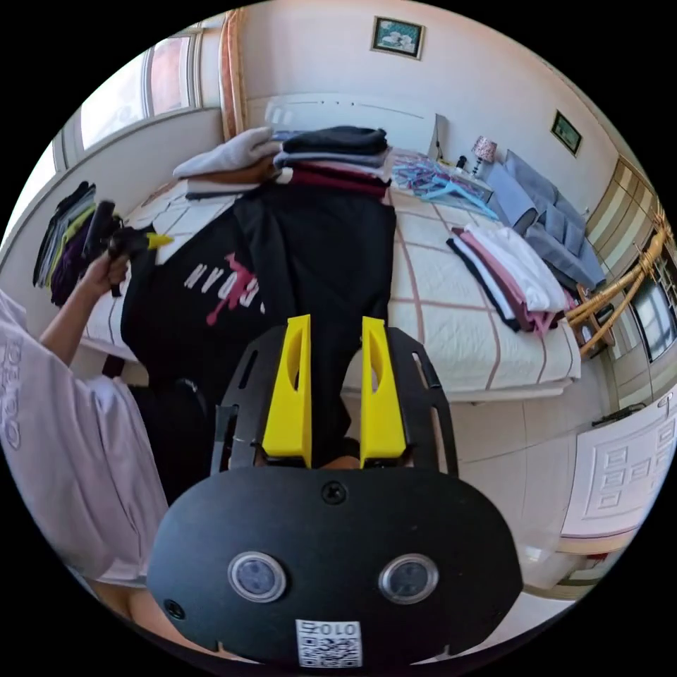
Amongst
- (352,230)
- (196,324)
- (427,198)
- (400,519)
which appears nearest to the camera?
(400,519)

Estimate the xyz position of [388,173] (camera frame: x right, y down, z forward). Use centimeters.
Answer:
(13.4, -45.6, 39.8)

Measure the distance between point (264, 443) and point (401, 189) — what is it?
34.00 inches

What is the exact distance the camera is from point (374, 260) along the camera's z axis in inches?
13.40

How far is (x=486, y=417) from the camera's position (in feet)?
2.480

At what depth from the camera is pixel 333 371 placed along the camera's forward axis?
10.40 inches

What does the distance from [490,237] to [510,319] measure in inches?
7.62

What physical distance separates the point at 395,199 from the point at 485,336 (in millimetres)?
523

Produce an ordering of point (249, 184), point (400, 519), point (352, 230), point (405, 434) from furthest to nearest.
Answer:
point (249, 184) → point (352, 230) → point (405, 434) → point (400, 519)

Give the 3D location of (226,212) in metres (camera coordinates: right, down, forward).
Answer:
(-0.301, -0.355, 0.409)

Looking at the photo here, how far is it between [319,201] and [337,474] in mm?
560

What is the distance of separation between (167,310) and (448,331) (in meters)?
0.500

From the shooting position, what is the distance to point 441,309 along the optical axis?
32.2 centimetres

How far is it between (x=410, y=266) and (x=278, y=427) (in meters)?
0.386

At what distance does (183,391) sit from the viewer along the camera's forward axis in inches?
9.82

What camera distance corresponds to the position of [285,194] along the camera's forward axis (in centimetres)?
44.4

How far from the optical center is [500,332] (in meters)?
0.311

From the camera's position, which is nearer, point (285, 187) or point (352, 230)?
point (352, 230)

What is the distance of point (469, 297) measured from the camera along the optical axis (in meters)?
0.342

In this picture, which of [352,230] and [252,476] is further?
[352,230]

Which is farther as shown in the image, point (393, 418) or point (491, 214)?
point (491, 214)

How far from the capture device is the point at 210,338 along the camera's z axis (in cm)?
27.7

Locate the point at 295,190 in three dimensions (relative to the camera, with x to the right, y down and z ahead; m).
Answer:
(-0.123, -0.436, 0.453)
